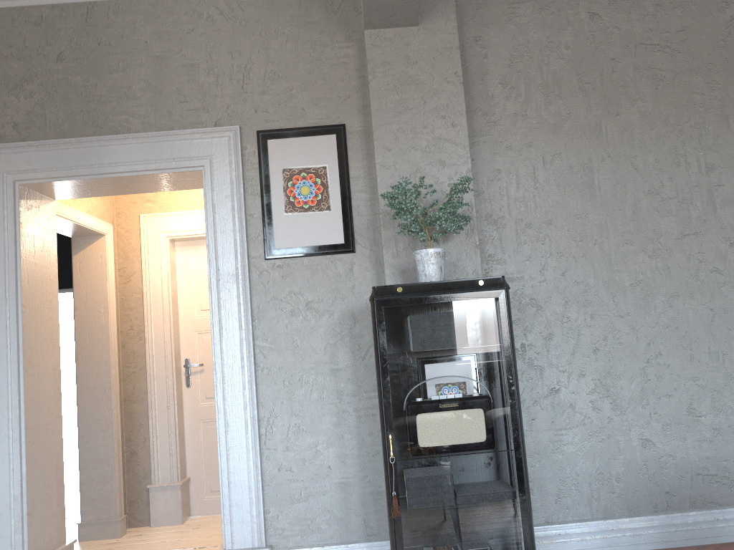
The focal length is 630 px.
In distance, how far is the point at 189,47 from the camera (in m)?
3.32

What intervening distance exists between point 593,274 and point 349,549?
5.94 feet

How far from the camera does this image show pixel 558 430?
3.15 m

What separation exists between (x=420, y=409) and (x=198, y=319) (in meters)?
3.10

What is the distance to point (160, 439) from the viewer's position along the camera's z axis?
4.86 meters

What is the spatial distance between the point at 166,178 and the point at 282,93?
2.50ft

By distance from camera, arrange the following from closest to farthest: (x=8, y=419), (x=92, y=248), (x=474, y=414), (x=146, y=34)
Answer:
1. (x=474, y=414)
2. (x=8, y=419)
3. (x=146, y=34)
4. (x=92, y=248)

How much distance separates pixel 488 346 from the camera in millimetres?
2571

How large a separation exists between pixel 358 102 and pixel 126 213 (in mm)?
2635

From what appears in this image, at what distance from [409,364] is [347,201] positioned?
3.46ft

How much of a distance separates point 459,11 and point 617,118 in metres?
1.01

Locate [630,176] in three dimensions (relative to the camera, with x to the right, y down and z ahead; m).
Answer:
(1.22, -0.51, 3.29)

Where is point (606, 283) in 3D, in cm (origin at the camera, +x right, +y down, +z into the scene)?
(108, 4, 323)

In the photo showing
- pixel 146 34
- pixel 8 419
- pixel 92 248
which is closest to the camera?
pixel 8 419

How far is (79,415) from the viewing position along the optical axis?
463cm

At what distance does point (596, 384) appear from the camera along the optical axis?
10.4 feet

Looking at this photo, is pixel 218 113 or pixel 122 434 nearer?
pixel 218 113

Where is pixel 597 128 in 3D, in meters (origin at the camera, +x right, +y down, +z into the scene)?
(1.06, -0.77, 3.32)

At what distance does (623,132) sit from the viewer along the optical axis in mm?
3317

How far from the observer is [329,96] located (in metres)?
3.31

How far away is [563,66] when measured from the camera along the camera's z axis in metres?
3.35

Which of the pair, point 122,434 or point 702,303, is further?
point 122,434

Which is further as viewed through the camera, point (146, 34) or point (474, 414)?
point (146, 34)
